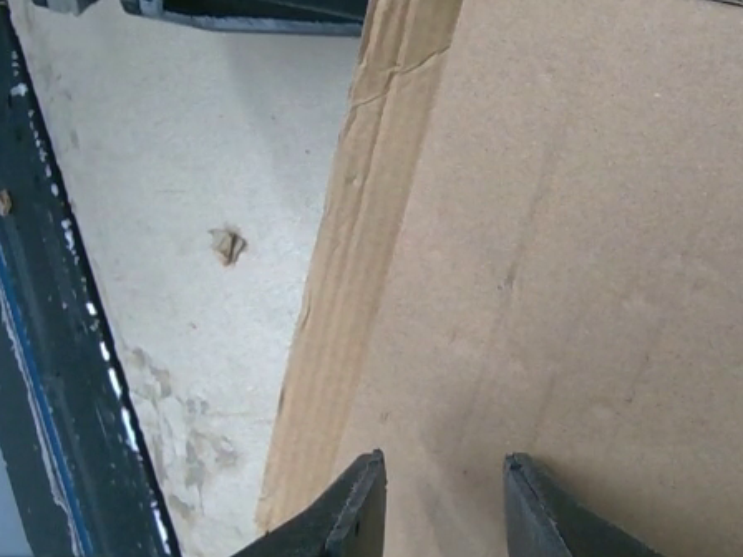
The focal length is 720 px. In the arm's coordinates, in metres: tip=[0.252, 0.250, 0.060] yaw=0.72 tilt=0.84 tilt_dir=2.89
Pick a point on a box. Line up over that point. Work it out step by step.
Box: at (647, 153)
Going straight down, the gripper lands at: (464, 441)
Gap right in the picture ≈ 0.037 m
Gap up in the picture ≈ 0.058 m
Picture right, in the arm's axes = (cos(yaw), sin(yaw)) = (cos(0.72), sin(0.72)) = (0.752, 0.659)
Picture up, in the arm's axes = (-sin(yaw), cos(yaw)) = (-0.659, 0.752)
Move = gap right · picture right + gap up · picture up = 0.037 · (0.752, 0.659) + 0.058 · (-0.659, 0.752) = (-0.010, 0.068) m
New position = tip + move = (0.252, 0.250) + (-0.010, 0.068) = (0.242, 0.318) m
Length of the move = √((-0.010)² + 0.068²) = 0.069 m
Already lined up (within 0.02 m)? 0.069 ≥ 0.02, so no
